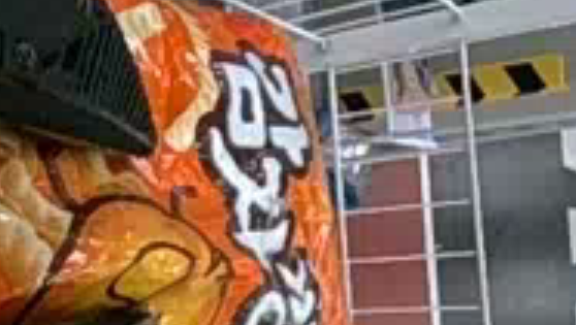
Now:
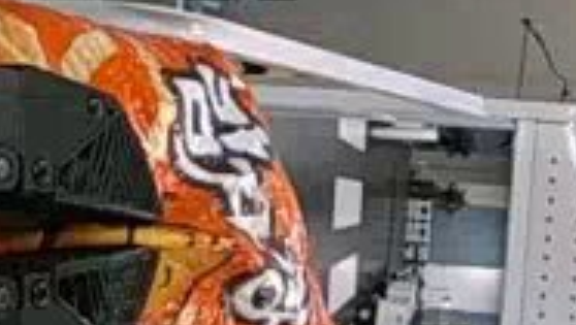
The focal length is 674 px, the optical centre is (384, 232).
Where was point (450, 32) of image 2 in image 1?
out of view
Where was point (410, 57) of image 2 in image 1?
out of view
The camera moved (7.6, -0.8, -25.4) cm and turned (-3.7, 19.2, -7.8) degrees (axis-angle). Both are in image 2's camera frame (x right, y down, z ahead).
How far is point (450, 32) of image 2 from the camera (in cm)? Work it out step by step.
Match in image 1: out of view, so can't triangulate
Estimated depth ≈ 217.8 cm
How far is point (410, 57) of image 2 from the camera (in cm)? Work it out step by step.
Match in image 1: out of view, so can't triangulate
Estimated depth ≈ 219.7 cm
